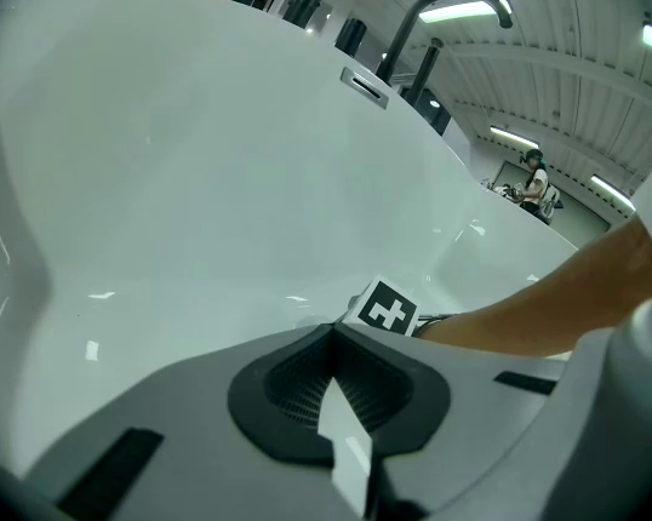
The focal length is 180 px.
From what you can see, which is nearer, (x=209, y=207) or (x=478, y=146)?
(x=209, y=207)

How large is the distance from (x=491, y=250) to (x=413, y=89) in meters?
0.66

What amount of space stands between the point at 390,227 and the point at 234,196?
0.39m

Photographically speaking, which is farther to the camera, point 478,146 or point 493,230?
point 478,146

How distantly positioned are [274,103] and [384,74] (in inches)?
9.38

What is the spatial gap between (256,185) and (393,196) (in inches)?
12.37

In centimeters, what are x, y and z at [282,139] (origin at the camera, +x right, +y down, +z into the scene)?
(-6.7, -18.4, 24.2)

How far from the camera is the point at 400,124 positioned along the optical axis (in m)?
0.30

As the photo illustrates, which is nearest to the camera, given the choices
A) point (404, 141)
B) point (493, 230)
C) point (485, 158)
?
point (404, 141)

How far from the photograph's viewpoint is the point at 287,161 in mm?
267

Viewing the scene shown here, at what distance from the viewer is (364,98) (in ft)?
0.80

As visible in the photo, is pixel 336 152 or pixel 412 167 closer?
pixel 336 152

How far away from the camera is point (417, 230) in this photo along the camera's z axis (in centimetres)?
53.0

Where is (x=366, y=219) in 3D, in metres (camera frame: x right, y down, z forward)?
(0.097, -0.096, 0.422)

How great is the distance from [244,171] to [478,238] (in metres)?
0.83

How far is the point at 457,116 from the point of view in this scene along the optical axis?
10.464ft

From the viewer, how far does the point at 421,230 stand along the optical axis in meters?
0.54

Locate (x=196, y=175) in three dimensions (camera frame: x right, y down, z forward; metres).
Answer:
(-0.191, -0.121, 0.218)

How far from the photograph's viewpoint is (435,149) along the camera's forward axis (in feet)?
1.24

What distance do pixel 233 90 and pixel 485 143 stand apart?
6897 mm

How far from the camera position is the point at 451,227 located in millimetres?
611

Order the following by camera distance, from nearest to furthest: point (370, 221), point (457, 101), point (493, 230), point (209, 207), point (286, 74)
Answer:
point (286, 74) → point (209, 207) → point (370, 221) → point (493, 230) → point (457, 101)

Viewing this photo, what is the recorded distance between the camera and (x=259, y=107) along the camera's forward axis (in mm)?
199
